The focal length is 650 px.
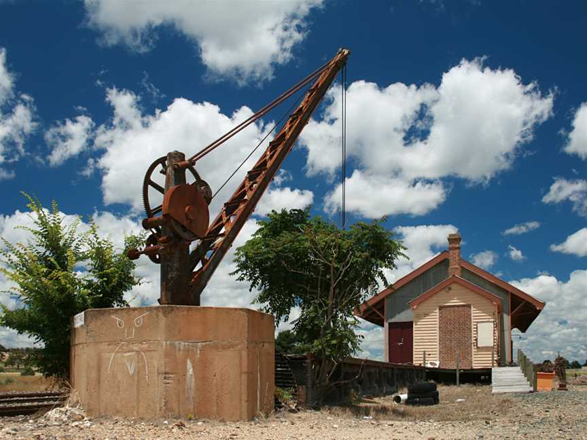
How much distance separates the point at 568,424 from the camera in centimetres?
1262

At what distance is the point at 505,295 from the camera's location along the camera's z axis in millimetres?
29500

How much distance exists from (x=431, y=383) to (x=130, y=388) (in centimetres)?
1141

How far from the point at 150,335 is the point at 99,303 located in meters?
3.38

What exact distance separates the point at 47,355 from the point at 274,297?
720 cm

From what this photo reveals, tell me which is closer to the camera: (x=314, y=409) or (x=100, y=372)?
(x=100, y=372)

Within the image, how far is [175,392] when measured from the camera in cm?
1058

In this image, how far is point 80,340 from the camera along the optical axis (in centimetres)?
1166

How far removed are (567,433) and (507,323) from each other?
17.6 metres

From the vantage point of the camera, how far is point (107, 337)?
36.5 ft

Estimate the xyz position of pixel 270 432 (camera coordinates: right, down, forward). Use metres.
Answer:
(-0.38, 3.42, 10.41)

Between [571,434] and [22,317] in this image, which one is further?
[22,317]

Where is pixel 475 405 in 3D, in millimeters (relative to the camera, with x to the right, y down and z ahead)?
(4862, 4952, 17266)

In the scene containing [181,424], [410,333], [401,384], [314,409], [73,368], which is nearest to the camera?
[181,424]

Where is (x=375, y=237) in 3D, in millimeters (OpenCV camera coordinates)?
(2257, 478, 17859)

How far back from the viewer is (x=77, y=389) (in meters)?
11.7

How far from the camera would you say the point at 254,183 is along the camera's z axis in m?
16.6

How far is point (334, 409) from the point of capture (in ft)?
49.9

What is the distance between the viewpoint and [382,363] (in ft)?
72.1

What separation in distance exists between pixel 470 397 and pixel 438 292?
865cm

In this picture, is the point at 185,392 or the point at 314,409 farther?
the point at 314,409

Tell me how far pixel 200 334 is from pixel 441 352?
19534 millimetres

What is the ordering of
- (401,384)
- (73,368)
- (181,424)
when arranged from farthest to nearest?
1. (401,384)
2. (73,368)
3. (181,424)
